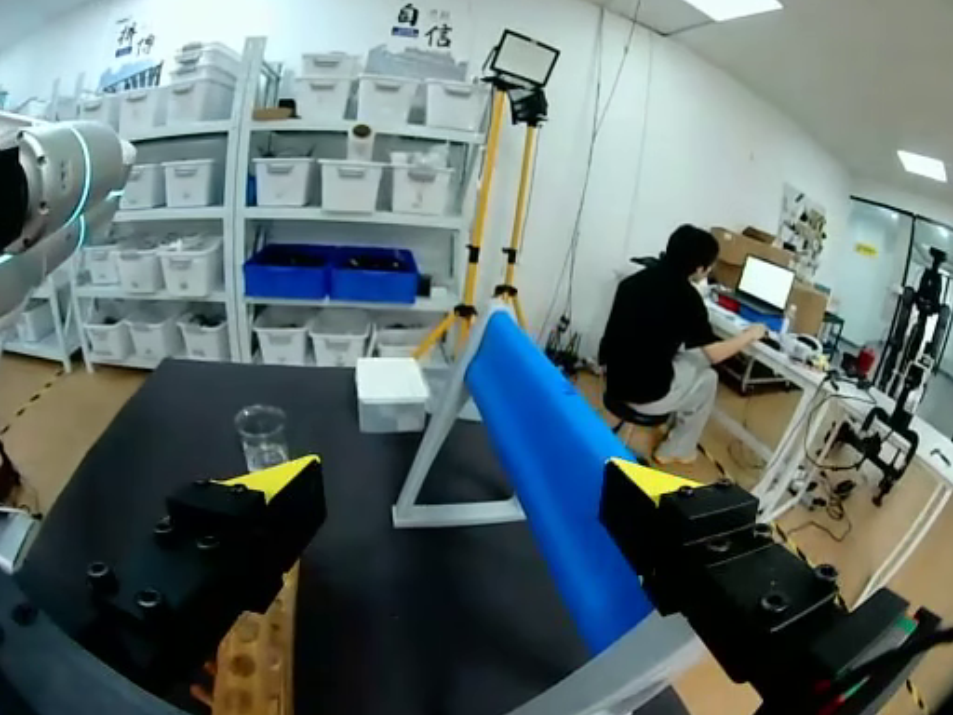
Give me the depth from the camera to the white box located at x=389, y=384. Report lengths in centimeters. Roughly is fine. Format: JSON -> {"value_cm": 59}
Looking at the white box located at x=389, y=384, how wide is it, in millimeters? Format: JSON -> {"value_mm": 101}
